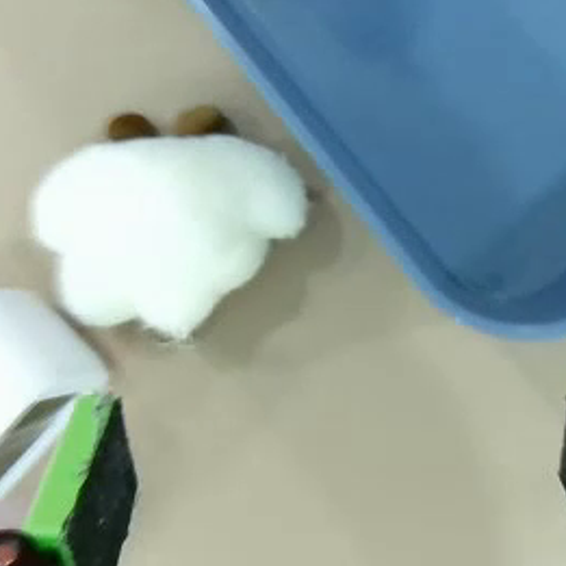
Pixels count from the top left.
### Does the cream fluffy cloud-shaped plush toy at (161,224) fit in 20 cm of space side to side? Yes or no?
Yes.

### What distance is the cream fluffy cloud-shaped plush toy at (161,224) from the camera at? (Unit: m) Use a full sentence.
The distance between the lens and the cream fluffy cloud-shaped plush toy at (161,224) is 0.276 m.

